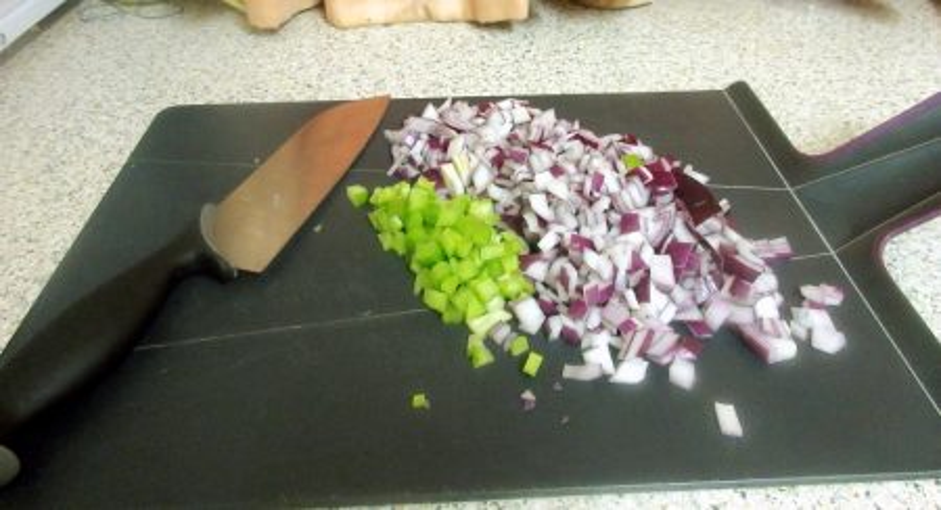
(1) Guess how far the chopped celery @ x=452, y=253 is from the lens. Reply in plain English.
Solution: The chopped celery @ x=452, y=253 is at a depth of 33.3 cm.
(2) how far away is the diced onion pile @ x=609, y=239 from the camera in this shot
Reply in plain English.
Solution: In camera coordinates, the diced onion pile @ x=609, y=239 has a depth of 34.0 cm.
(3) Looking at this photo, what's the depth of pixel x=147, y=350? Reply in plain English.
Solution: Pixel x=147, y=350 is at a depth of 32.0 cm.
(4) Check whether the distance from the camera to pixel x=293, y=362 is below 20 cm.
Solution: No
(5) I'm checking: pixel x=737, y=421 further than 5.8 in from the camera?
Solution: Yes
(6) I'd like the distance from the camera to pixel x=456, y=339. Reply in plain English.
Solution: In this image, the depth of pixel x=456, y=339 is roughly 32.4 cm.
